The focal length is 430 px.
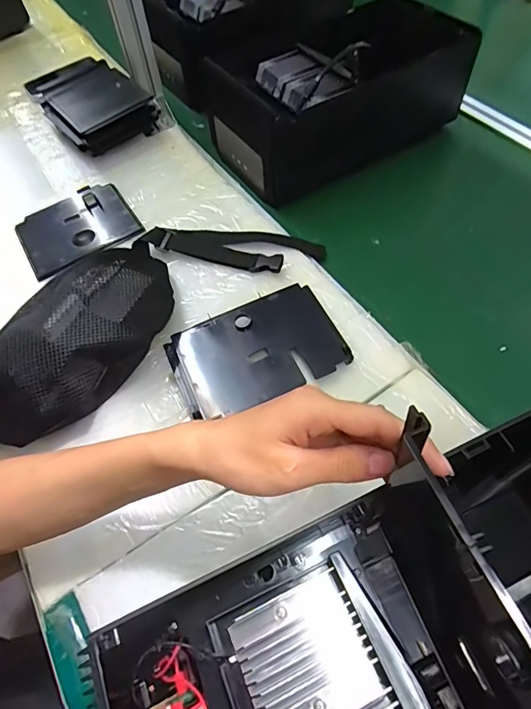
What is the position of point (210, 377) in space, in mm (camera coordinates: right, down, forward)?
(-60, 24, 467)

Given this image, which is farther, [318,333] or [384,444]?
[318,333]

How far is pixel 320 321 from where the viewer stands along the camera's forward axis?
1.615 ft

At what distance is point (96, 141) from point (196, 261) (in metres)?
0.28

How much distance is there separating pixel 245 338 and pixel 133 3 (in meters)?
0.55

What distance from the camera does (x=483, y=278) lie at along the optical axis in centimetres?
63.3

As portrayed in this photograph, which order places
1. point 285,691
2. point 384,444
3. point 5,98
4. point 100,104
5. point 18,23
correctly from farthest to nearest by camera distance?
point 18,23
point 5,98
point 100,104
point 285,691
point 384,444

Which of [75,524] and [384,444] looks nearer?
[384,444]

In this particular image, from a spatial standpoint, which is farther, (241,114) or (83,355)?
(241,114)

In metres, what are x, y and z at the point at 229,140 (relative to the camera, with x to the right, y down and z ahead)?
(-0.053, -0.320, 0.647)

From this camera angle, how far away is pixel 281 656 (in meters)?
0.26

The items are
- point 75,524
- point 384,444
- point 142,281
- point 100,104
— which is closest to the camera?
point 384,444

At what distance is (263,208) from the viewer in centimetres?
60.1

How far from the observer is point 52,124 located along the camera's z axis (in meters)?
0.74

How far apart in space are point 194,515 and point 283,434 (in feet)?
0.69

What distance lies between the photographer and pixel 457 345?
0.63 meters

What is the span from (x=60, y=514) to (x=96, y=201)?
48.3 cm

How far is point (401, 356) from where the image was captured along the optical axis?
1.547ft

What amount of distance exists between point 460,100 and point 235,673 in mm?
781

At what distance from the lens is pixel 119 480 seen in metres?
0.28

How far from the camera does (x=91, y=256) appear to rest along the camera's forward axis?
1.688 ft

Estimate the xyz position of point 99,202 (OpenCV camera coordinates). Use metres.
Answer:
(-0.244, -0.222, 0.633)

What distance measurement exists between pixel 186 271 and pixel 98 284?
0.13 m
